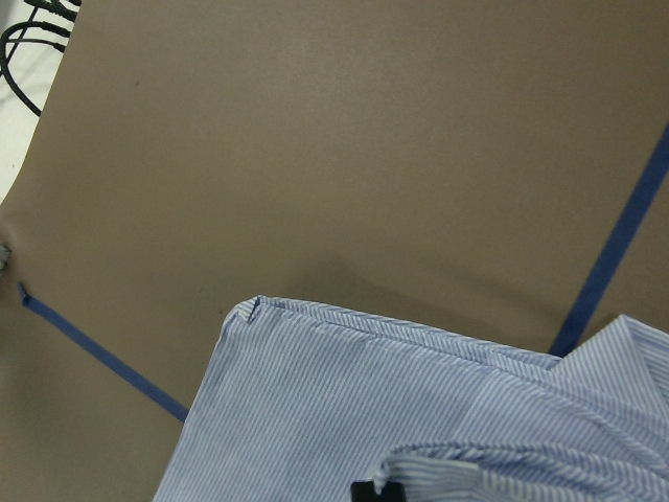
[request] Estimate, in the real 3D scene, the distance from the spot at (123, 450) to the spot at (636, 355).
[reply] The distance is about 318 mm.
[request] Estimate, in the real 3D scene, the distance from the spot at (190, 269) to the spot at (606, 202).
[reply] The distance is about 247 mm.
[request] Estimate, in the real 3D scene, the distance from the spot at (9, 345) to the spot at (400, 146).
[reply] The distance is about 336 mm.
[request] Am I right that the spot at (190, 269) is closer to the camera than the spot at (9, 345), or not? (yes/no)
[reply] Yes.
[request] please estimate depth for the spot at (636, 355)
[reply] Somewhere near 223 mm.
[request] Is the spot at (606, 202) less than 400 mm out from the lens? (yes/no)
[reply] Yes.
[request] Which one is closer to the lens, the spot at (101, 284) or the spot at (400, 146), in this image?
[reply] The closer one is the spot at (400, 146).
[request] Tell me the distance between the camera and the spot at (123, 450).
[reply] Looks like 333 mm.
